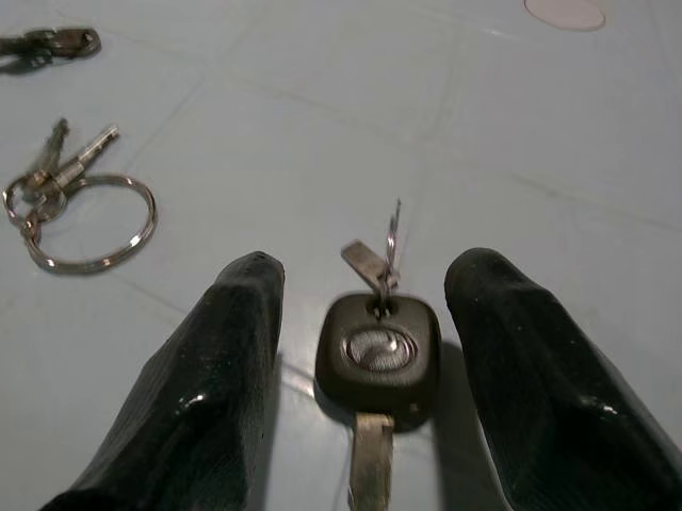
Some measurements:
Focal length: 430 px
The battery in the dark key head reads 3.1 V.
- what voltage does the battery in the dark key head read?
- The battery in the dark key head reads 3.1 V.
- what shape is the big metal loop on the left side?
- A round ring
- What distance is the black-headed car key at (378,357) from the camera at? A rough figure will do.
- 11 cm
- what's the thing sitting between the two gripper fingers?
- It's a car key with a dark plastic head.
- the spot at (314,97) further from lens than the spot at (385,356)
True or false?
- true
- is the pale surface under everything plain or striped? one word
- Plain
